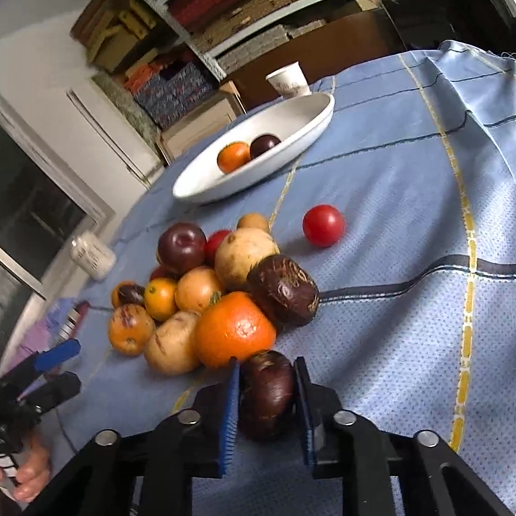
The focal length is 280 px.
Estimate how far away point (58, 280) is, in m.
1.15
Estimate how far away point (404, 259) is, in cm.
13.8
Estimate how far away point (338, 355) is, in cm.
12.8
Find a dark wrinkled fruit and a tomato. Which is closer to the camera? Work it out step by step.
Dark wrinkled fruit: pixel (284, 292), depth ≈ 13.5 cm
Tomato: pixel (324, 225), depth ≈ 16.5 cm
Compare the depths: 13.5 < 16.5
Closer: dark wrinkled fruit
